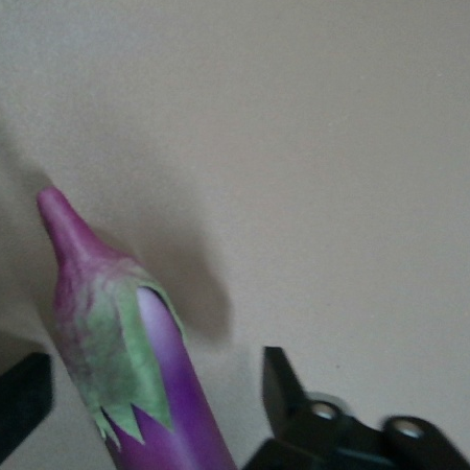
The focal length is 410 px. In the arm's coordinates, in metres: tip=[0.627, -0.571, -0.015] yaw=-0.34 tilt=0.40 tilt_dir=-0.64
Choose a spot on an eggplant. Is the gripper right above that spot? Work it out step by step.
Eggplant: pixel (158, 386)
Where the gripper would land: (156, 376)
Gap right in the picture ≈ -0.012 m
Gap up in the picture ≈ 0.023 m, after correcting for the viewing angle (in raw pixels, the point is below the landing spot)
Picture right, in the arm's axes = (cos(yaw), sin(yaw)) = (cos(-0.34), sin(-0.34)) = (0.943, -0.333)
Picture up, in the arm's axes = (-sin(yaw), cos(yaw)) = (0.333, 0.943)
Move = gap right × picture right + gap up × picture up = -0.012 × (0.943, -0.333) + 0.023 × (0.333, 0.943) = (-0.004, 0.026) m
Target = tip + move = (0.627, -0.571) + (-0.004, 0.026) = (0.623, -0.545) m
Length of the move = √((-0.004)² + 0.026²) = 0.026 m
Lined up (within 0.02 m)? 0.026 ≥ 0.02, so no
